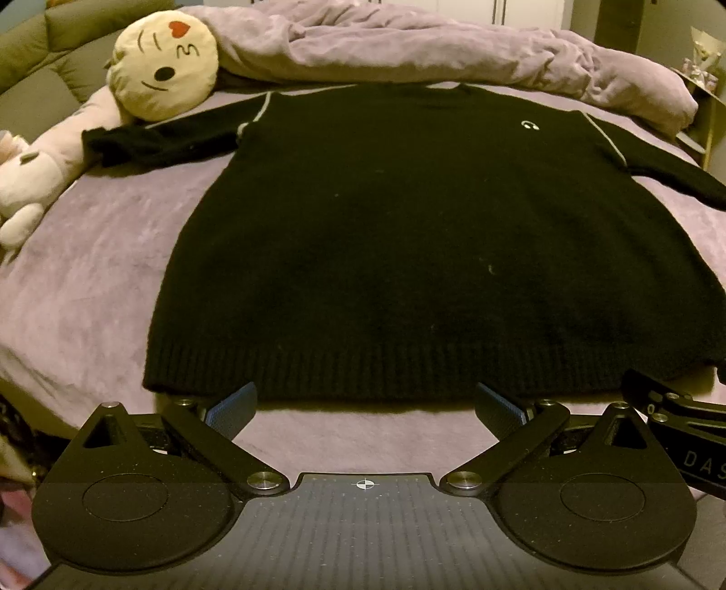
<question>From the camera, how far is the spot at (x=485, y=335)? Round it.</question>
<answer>The camera sees the spot at (x=485, y=335) at a depth of 9 in.</answer>
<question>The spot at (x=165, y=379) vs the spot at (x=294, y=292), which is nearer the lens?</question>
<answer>Looking at the spot at (x=165, y=379) and the spot at (x=294, y=292), the camera sits closer to the spot at (x=165, y=379).</answer>
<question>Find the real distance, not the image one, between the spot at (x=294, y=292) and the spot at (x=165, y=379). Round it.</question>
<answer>The spot at (x=294, y=292) and the spot at (x=165, y=379) are 4 in apart.</answer>
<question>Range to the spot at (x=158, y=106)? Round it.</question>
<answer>The distance from the camera to the spot at (x=158, y=106) is 22 in.</answer>
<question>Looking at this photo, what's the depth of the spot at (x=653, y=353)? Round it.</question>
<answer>The scene depth at the spot at (x=653, y=353) is 8 in.</answer>
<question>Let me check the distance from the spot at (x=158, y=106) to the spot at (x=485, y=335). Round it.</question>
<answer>The 3D distance between the spot at (x=158, y=106) and the spot at (x=485, y=335) comes to 30 in.</answer>
